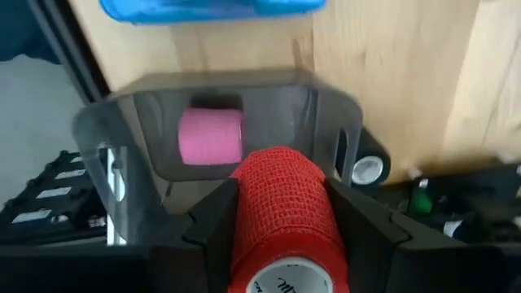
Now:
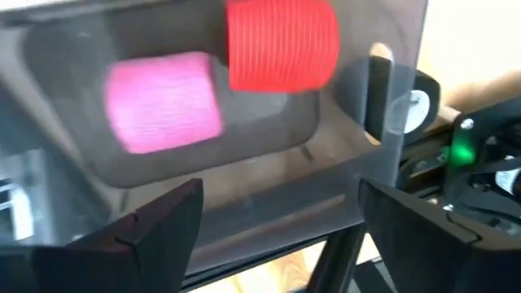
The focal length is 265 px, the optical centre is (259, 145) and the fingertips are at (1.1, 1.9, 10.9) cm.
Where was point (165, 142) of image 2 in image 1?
[205, 161]
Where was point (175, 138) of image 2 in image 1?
[211, 160]
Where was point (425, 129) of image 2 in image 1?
[378, 183]
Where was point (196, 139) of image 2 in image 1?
[224, 162]
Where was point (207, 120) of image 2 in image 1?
[233, 153]
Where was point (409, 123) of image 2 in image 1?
[365, 178]
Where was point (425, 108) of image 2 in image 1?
[378, 170]
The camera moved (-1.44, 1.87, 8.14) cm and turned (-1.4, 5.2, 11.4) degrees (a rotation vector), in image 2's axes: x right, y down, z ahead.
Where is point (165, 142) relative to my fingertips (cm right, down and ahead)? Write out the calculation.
In image 1: (205, 161)
Lens distortion: small
With the camera's turn undone = (205, 161) rotated by (1.4, -5.2, -11.4) degrees = (183, 168)
Shift in y = 168 - 142 = 26 px
Pixels from centre = 168 - 145 = 23 px
Depth = (focal length * move down - pixels from centre * move ahead) / shift = (265 * 1.87 - 23 * 8.14) / 26 = (495.55 - 187.22) / 26 = 308.33 / 26 = 11.9 cm
Right of the camera = (x - centre x) * depth / focal length = (165 - 259) * 11.9 / 265 = -4.2 cm
Down from the camera = (y - centre y) * depth / focal length = (142 - 145) * 11.9 / 265 = -0.1 cm
From the fingertips = (right, down, depth) - fingertips = (-4.2, -0.1, 11.9) - (1.1, 1.9, 10.9) = (-5.3, -2.0, 1.0) cm
Would closing now pinch that exact spot? no
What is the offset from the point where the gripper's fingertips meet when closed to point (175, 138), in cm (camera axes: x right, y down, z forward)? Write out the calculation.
In image 1: (211, 160)
Lens distortion: small
With the camera's turn undone = (211, 160) rotated by (1.4, -5.2, -11.4) degrees = (189, 166)
Shift in y = 166 - 138 = 28 px
Pixels from centre = 166 - 145 = 21 px
Depth = (focal length * move down - pixels from centre * move ahead) / shift = (265 * 1.87 - 21 * 8.14) / 28 = (495.55 - 170.94) / 28 = 324.61 / 28 = 11.6 cm
Right of the camera = (x - centre x) * depth / focal length = (175 - 259) * 11.6 / 265 = -3.7 cm
Down from the camera = (y - centre y) * depth / focal length = (138 - 145) * 11.6 / 265 = -0.3 cm
From the fingertips = (right, down, depth) - fingertips = (-3.7, -0.3, 11.6) - (1.1, 1.9, 10.9) = (-4.8, -2.2, 0.7) cm
Would closing now pinch that exact spot? maybe
